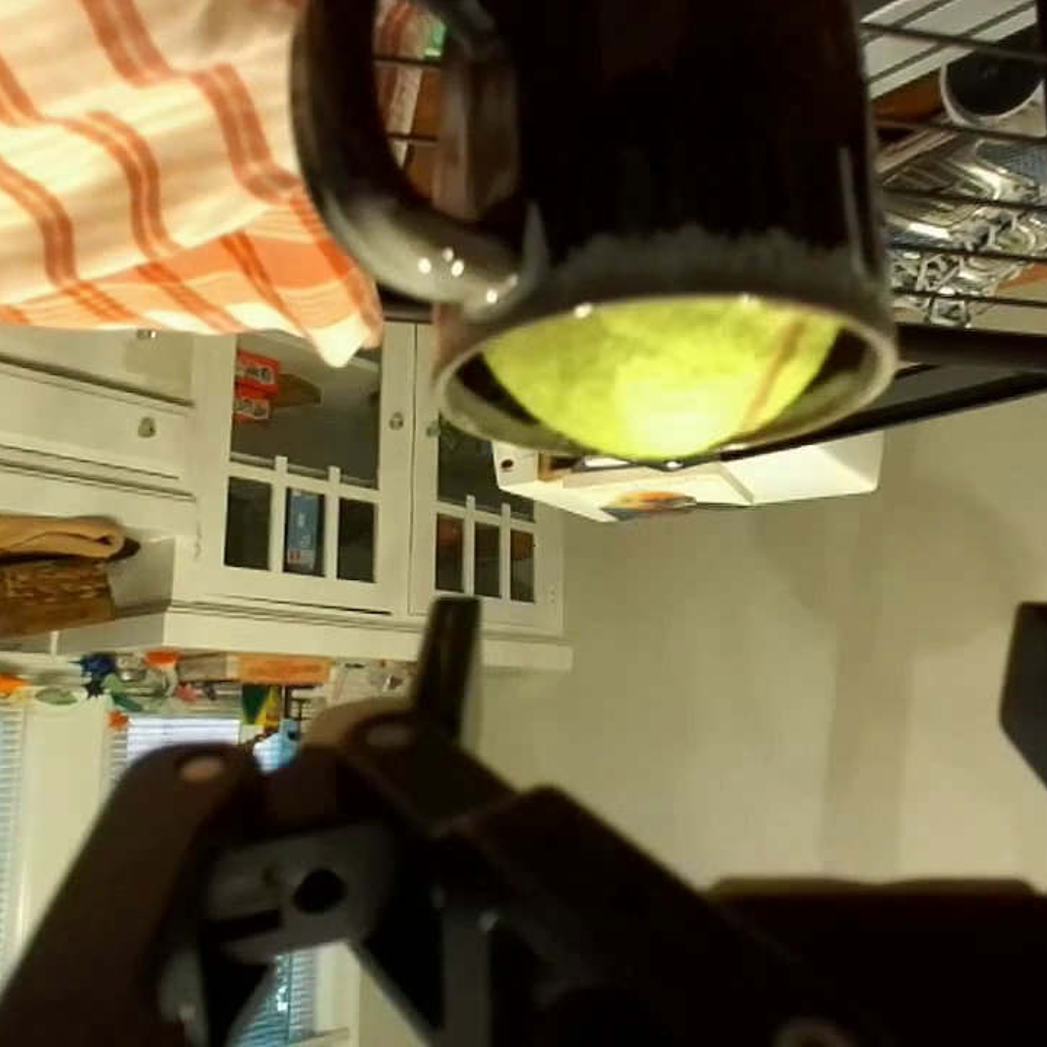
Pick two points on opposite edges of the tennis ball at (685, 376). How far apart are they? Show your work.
True span ~ 5.0 cm
Endpoints: (508, 391), (821, 366)
Span in pixels = sqrt((821 - 508)**2 + (391 - 366)**2) = 314 px
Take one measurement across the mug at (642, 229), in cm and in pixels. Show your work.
True span ~ 8.0 cm
Endpoints: (327, 229), (881, 229)
Span in pixels = 881 - 327 = 554 px
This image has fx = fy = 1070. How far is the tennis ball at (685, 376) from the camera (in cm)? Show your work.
Depth = focal length * true span / span in pixels = 1070 * 5.0 / 314 = 17.0 cm
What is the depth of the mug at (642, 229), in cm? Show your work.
Depth = focal length * true span / span in pixels = 1070 * 8.0 / 554 = 15.5 cm
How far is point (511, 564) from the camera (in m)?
2.790
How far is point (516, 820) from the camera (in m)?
0.095
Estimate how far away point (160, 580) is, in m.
2.068
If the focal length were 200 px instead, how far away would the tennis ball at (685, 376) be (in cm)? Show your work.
Depth = focal length * true span / span in pixels = 200 * 5.0 / 314 = 3.2 cm
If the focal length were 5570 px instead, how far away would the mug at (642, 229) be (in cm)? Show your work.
Depth = focal length * true span / span in pixels = 5570 * 8.0 / 554 = 80.4 cm
